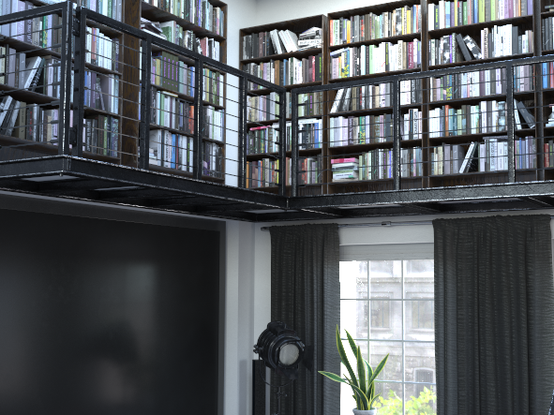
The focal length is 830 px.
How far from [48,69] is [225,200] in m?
1.39

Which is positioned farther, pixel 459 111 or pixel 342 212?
pixel 342 212

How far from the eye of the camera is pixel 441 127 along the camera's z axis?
640 cm

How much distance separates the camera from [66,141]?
4.46 metres

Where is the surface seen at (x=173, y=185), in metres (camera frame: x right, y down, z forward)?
(-0.63, -0.13, 5.20)

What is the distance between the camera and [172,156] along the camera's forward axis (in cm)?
623

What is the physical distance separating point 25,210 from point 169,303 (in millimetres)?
1579

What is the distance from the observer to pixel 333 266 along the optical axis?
6993mm

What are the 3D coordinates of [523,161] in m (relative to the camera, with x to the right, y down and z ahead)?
(1.82, -0.34, 6.02)

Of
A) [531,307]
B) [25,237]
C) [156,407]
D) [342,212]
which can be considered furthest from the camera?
[342,212]

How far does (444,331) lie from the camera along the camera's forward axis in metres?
6.41

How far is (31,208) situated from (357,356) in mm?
2734

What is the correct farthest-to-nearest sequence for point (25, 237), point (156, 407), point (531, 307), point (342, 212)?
point (342, 212) > point (156, 407) > point (531, 307) > point (25, 237)

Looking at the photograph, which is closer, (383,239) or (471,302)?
(471,302)

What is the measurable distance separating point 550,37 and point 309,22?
2153 mm

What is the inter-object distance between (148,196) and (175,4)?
1.63 metres

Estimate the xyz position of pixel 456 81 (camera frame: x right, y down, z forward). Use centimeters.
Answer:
(140, -98, 636)

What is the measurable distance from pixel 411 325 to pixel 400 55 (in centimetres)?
221

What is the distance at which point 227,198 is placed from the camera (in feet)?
18.4

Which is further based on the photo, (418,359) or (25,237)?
(418,359)

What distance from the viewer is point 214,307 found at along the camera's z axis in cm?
720

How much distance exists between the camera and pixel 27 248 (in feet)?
18.2

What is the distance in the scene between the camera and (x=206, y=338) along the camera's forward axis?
7.09 metres
